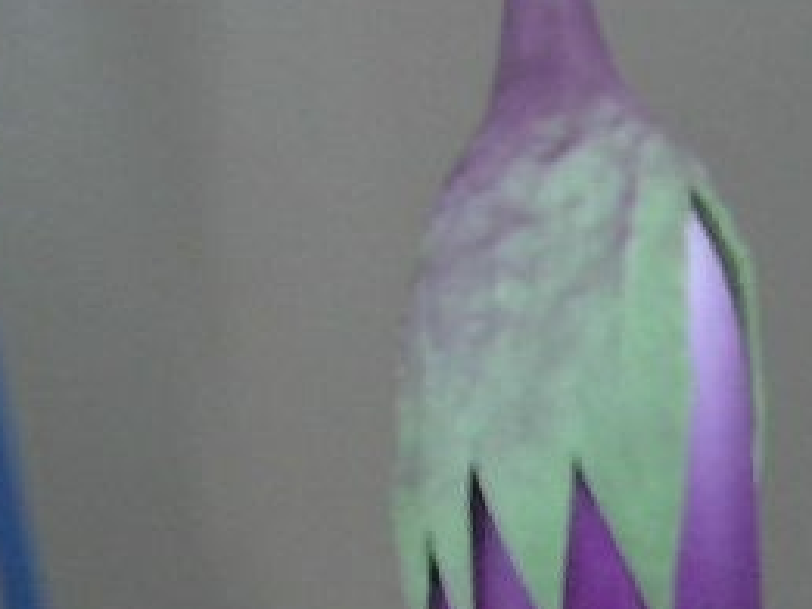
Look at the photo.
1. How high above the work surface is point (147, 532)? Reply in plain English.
It's 0.0 centimeters up.
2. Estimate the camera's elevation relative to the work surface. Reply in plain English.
It's 28.9 centimeters up.
